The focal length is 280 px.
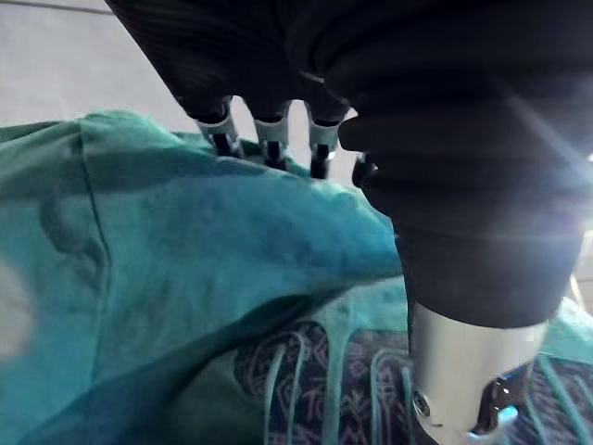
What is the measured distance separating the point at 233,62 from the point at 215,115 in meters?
0.04

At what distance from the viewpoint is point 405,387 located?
0.10m

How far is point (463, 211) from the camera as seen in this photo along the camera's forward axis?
56mm

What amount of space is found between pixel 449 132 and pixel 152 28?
0.263ft

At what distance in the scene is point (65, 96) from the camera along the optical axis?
52.7 centimetres

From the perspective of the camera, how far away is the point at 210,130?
13.2cm

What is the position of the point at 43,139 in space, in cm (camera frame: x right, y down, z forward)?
(-13.9, -4.9, 14.8)

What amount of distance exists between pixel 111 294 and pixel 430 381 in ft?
0.42

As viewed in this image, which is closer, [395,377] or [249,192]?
[395,377]

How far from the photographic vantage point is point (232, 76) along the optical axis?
94 mm

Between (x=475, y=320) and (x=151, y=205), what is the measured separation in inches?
5.38

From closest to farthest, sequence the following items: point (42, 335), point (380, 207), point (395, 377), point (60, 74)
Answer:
1. point (380, 207)
2. point (395, 377)
3. point (42, 335)
4. point (60, 74)

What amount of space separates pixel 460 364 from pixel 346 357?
45 millimetres

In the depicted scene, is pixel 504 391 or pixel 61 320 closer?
pixel 504 391

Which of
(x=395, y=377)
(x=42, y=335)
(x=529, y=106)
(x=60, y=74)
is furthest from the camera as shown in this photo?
(x=60, y=74)

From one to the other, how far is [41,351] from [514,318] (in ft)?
0.55

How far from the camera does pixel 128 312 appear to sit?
122mm

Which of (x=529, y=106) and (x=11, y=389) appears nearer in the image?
(x=529, y=106)

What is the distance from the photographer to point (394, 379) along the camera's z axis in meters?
0.10

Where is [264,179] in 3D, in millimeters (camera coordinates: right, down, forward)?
(-19, -26, 137)

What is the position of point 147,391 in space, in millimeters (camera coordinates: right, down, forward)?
(-62, 63, 111)

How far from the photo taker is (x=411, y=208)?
0.202ft

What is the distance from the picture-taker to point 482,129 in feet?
0.16
